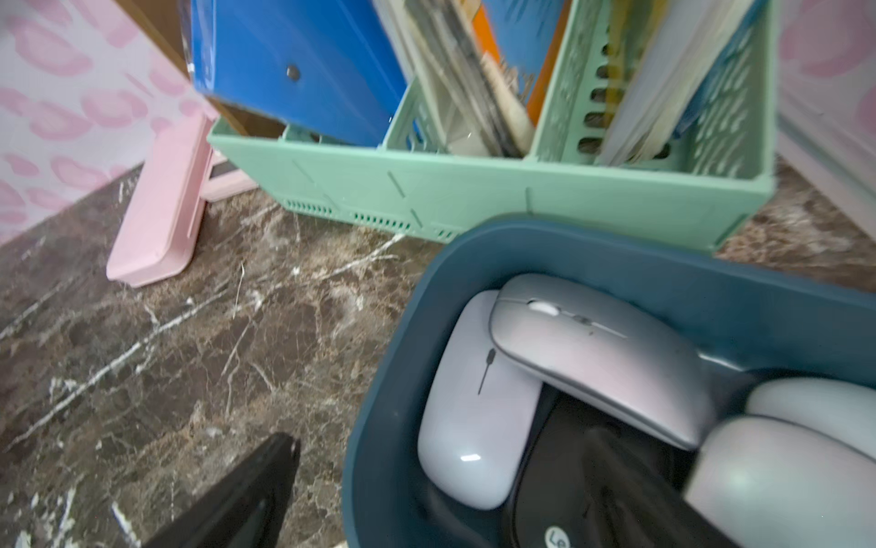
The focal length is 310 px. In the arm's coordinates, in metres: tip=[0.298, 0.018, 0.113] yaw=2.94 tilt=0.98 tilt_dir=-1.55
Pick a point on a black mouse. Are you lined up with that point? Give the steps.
Black mouse: at (558, 479)
Where the gripper would land if lowered straight down: (482, 449)
Gap right in the image ≈ 0.036 m
Gap up in the image ≈ -0.011 m
Image right, in the arm's axes = (cos(yaw), sin(yaw)) = (cos(2.94), sin(2.94)) = (-0.980, 0.200)
Image up, in the arm's axes = (-sin(yaw), cos(yaw)) = (-0.200, -0.980)
Move = gap right × image right + gap up × image up = 0.036 × (-0.980, 0.200) + (-0.011) × (-0.200, -0.980) = (-0.033, 0.018) m
New position = tip + move = (0.298, 0.018) + (-0.033, 0.018) = (0.265, 0.036) m
Distance to move = √((-0.033)² + 0.018²) = 0.038 m
Lined up (within 0.02 m)? 0.038 ≥ 0.02, so no
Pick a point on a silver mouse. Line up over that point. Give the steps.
Silver mouse: at (597, 350)
Where the gripper would land if lowered straight down: (482, 449)
Gap right in the image ≈ 0.060 m
Gap up in the image ≈ 0.039 m
Image right, in the arm's axes = (cos(yaw), sin(yaw)) = (cos(2.94), sin(2.94)) = (-0.980, 0.200)
Image up, in the arm's axes = (-sin(yaw), cos(yaw)) = (-0.200, -0.980)
Move = gap right × image right + gap up × image up = 0.060 × (-0.980, 0.200) + 0.039 × (-0.200, -0.980) = (-0.067, -0.026) m
New position = tip + move = (0.298, 0.018) + (-0.067, -0.026) = (0.231, -0.008) m
Distance to move = √((-0.067)² + (-0.026)²) = 0.072 m
Lined up to begin with (within 0.02 m)? 0.072 ≥ 0.02, so no
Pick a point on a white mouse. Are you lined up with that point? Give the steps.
White mouse: at (473, 402)
Where the gripper would land if lowered straight down: (482, 449)
Gap right in the image ≈ -0.002 m
Gap up in the image ≈ 0.021 m
Image right, in the arm's axes = (cos(yaw), sin(yaw)) = (cos(2.94), sin(2.94)) = (-0.980, 0.200)
Image up, in the arm's axes = (-sin(yaw), cos(yaw)) = (-0.200, -0.980)
Move = gap right × image right + gap up × image up = -0.002 × (-0.980, 0.200) + 0.021 × (-0.200, -0.980) = (-0.002, -0.021) m
New position = tip + move = (0.298, 0.018) + (-0.002, -0.021) = (0.296, -0.003) m
Distance to move = √((-0.002)² + (-0.021)²) = 0.021 m
Lined up (within 0.02 m)? 0.021 ≥ 0.02, so no
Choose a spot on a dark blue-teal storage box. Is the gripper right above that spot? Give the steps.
Dark blue-teal storage box: at (393, 380)
Where the gripper would land if lowered straight down: (482, 449)
Gap right in the image ≈ -0.038 m
Gap up in the image ≈ 0.029 m
Image right, in the arm's axes = (cos(yaw), sin(yaw)) = (cos(2.94), sin(2.94)) = (-0.980, 0.200)
Image up, in the arm's axes = (-sin(yaw), cos(yaw)) = (-0.200, -0.980)
Move = gap right × image right + gap up × image up = -0.038 × (-0.980, 0.200) + 0.029 × (-0.200, -0.980) = (0.031, -0.036) m
New position = tip + move = (0.298, 0.018) + (0.031, -0.036) = (0.329, -0.018) m
Distance to move = √(0.031² + (-0.036)²) = 0.048 m
Lined up (within 0.02 m)? 0.048 ≥ 0.02, so no
